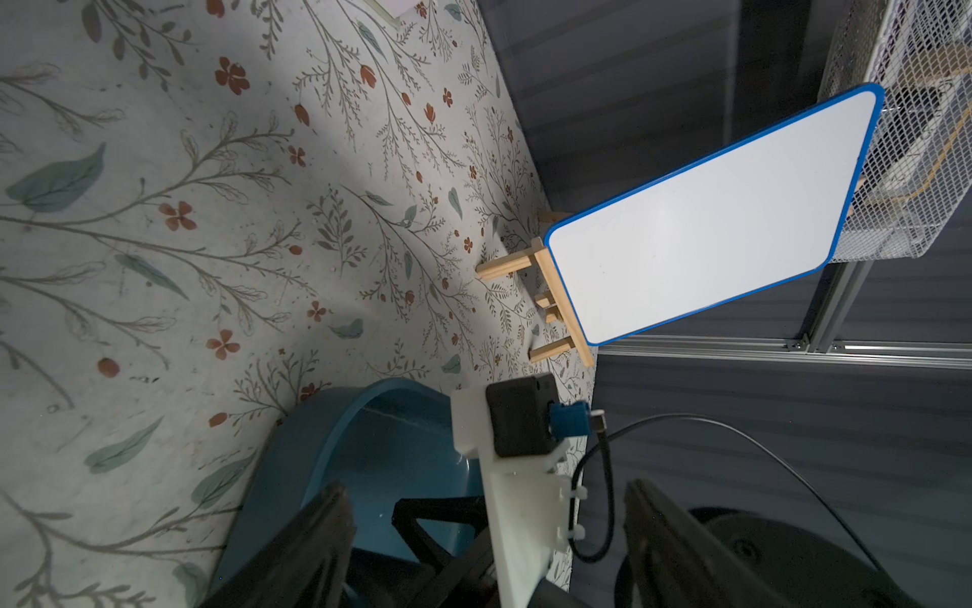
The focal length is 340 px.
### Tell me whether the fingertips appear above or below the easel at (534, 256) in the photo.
below

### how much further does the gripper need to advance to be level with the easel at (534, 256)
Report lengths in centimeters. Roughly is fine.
29

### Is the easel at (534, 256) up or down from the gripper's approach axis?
down

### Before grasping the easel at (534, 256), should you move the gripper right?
yes

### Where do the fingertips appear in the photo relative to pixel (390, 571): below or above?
above

